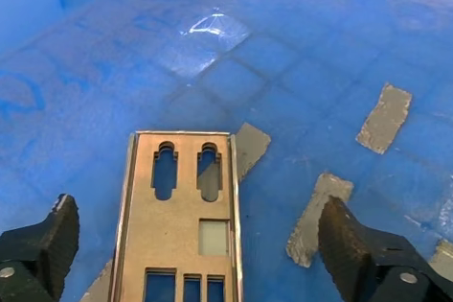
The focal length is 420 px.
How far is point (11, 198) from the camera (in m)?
0.185
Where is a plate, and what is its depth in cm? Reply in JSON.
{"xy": [180, 262], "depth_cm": 15.8}
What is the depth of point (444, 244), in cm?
16.4
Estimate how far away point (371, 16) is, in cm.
24.8
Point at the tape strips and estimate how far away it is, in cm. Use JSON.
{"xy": [385, 117], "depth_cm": 20.3}
